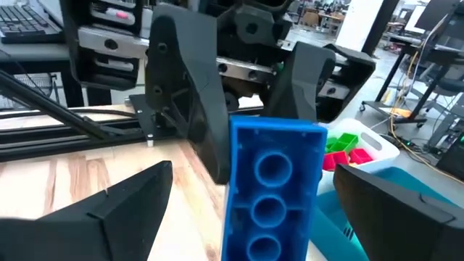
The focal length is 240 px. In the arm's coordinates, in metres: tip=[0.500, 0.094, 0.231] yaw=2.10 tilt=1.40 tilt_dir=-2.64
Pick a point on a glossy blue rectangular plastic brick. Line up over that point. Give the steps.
Glossy blue rectangular plastic brick: at (278, 145)
Going straight down, the gripper lands: below the picture
Offset right in the picture ~ 0.001 m
Offset up in the picture ~ -0.018 m (measured parallel to the ground, though from here the point appears above the landing spot)
Picture right, in the arm's axes = (cos(yaw), sin(yaw)) = (cos(2.10), sin(2.10)) = (-0.505, 0.863)
Picture up, in the arm's axes = (-sin(yaw), cos(yaw)) = (-0.863, -0.505)
Move = offset right * picture right + offset up * picture up = 0.001 * (-0.505, 0.863) + (-0.018) * (-0.863, -0.505) = (0.015, 0.010) m
New position = tip + move = (0.500, 0.094) + (0.015, 0.010) = (0.515, 0.104) m
Length of the move = sqrt(0.015**2 + 0.010**2) = 0.018 m
Lined up before the move (within 0.02 m)? 0.018 < 0.02, so yes
